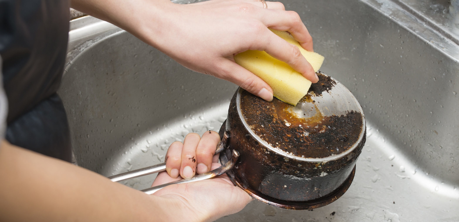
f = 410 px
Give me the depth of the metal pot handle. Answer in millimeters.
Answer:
464 millimeters.
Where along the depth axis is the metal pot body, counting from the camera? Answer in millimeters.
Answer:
409 millimeters.
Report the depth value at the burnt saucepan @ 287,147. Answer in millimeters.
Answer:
412 millimeters.
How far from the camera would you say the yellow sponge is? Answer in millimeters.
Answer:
450 millimeters.
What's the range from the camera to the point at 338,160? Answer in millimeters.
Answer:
412 millimeters.
